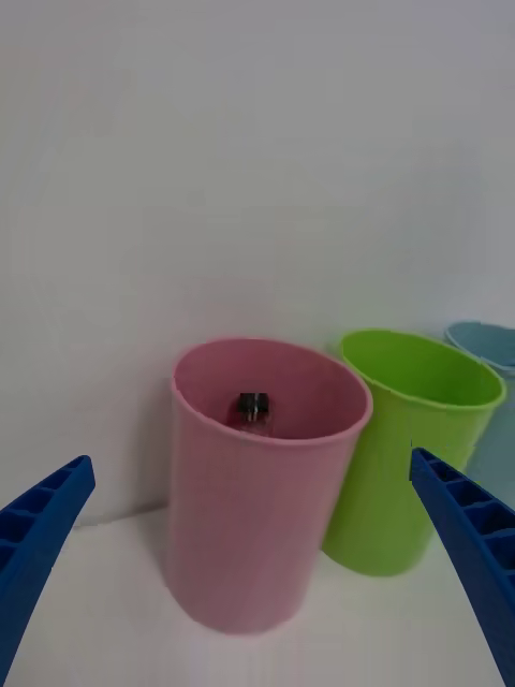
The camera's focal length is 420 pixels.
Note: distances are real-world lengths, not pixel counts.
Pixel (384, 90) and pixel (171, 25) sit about 20.5cm from each other.
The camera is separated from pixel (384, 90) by 39.8cm.
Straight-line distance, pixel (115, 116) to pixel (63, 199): 7.4cm.
